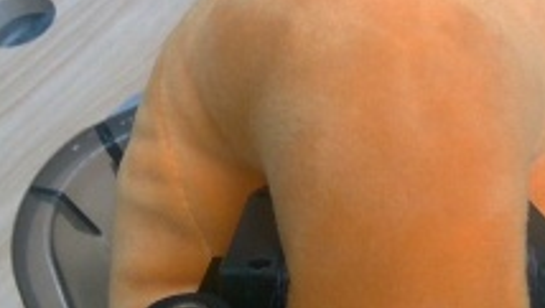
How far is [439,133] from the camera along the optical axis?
0.075 metres

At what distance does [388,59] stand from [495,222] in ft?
0.090

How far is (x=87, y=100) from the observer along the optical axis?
34.3 centimetres

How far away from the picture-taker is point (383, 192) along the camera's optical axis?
7.4cm

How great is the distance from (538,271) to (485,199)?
15 millimetres

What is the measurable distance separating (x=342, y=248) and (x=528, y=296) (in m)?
0.028

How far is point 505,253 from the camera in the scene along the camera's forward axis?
7.2cm

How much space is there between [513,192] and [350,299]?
2.8cm

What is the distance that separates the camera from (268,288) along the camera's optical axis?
78mm

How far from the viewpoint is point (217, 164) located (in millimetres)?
114

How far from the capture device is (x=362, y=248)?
7.3 cm

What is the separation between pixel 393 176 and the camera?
7.4cm

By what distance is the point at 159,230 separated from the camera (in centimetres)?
12.1

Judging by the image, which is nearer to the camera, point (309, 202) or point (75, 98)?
point (309, 202)

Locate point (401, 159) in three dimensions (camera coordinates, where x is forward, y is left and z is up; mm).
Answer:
(75, -18, -1)

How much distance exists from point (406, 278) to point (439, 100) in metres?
0.025

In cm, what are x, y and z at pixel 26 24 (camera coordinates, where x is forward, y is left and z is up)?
(38.8, 15.8, 8.3)

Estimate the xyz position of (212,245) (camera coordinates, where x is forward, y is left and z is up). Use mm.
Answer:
(118, 12, -20)
